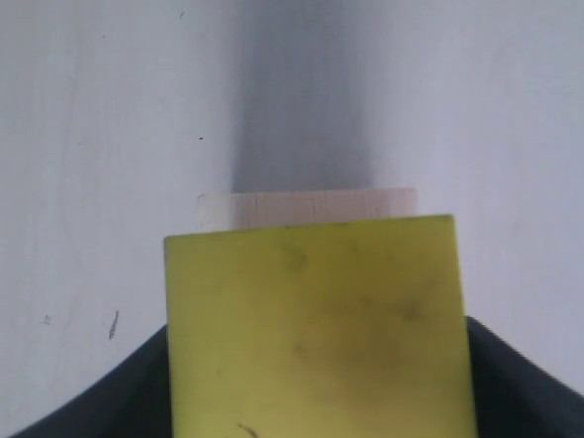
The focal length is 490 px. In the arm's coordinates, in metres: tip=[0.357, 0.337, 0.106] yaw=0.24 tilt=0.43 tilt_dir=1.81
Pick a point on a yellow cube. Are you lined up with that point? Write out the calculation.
Yellow cube: at (317, 347)
Where the gripper would land: (321, 355)
Gap right in the image ≈ -0.002 m
Gap up in the image ≈ 0.006 m
Image right, in the arm's axes = (cos(yaw), sin(yaw)) = (cos(0.24), sin(0.24)) = (0.971, 0.238)
Image up, in the arm's axes = (-sin(yaw), cos(yaw)) = (-0.238, 0.971)
Move = gap right × image right + gap up × image up = -0.002 × (0.971, 0.238) + 0.006 × (-0.238, 0.971) = (-0.003, 0.005) m
Target = tip + move = (0.357, 0.337) + (-0.003, 0.005) = (0.354, 0.342) m
Length of the move = √((-0.003)² + 0.005²) = 0.006 m
Lined up (within 0.02 m)? 0.006 < 0.02, so yes
